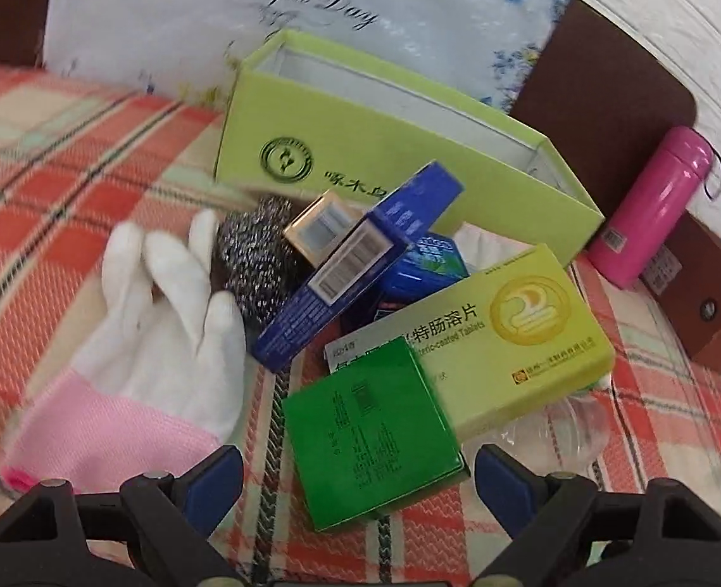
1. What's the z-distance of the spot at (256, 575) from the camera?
The spot at (256, 575) sits about 145 mm away.
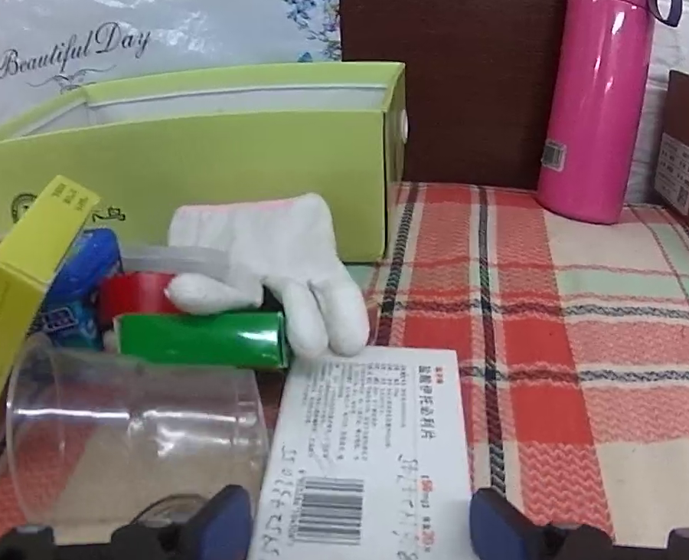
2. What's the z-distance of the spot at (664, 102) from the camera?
The spot at (664, 102) sits about 402 mm away.
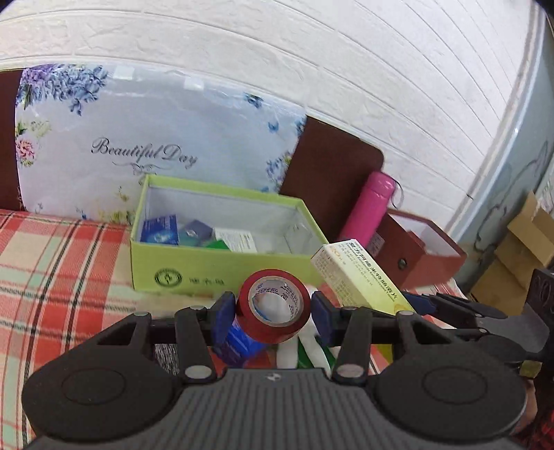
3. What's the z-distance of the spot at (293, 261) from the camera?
The spot at (293, 261) sits about 336 mm away.
